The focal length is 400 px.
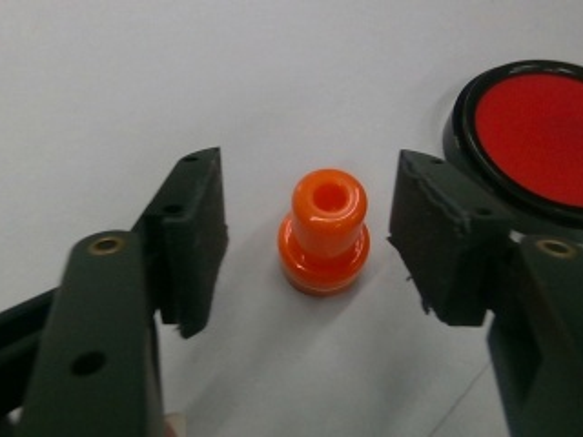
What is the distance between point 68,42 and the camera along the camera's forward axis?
16.5cm

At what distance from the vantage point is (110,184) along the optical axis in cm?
13.1

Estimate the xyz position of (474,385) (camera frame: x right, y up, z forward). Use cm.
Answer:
(4.8, -4.3, 10.3)

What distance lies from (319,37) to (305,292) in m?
0.112

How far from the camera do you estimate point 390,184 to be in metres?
0.132

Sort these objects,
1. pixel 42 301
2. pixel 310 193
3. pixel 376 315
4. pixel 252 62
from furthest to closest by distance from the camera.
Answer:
pixel 252 62, pixel 376 315, pixel 310 193, pixel 42 301

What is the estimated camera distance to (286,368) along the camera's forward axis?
105 mm

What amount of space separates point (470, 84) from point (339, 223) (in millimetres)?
87

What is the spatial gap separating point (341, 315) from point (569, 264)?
6.0 centimetres

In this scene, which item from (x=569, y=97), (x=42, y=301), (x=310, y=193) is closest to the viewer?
(x=42, y=301)

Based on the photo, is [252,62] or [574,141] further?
[252,62]

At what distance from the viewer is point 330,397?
10.1cm

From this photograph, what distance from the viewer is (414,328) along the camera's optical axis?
11.0 cm

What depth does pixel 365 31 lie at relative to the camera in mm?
169

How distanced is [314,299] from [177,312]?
4.9 cm

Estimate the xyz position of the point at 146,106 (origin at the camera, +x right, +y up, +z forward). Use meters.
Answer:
(-0.055, 0.043, 0.148)

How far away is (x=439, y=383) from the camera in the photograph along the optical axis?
0.103m

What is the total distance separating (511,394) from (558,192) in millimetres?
78

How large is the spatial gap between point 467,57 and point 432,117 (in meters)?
0.038

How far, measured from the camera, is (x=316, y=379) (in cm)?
10.3

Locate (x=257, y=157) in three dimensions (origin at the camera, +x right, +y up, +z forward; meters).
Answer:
(-0.012, 0.021, 0.137)

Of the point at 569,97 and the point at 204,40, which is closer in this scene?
the point at 569,97

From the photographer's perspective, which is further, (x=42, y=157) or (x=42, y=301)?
(x=42, y=157)
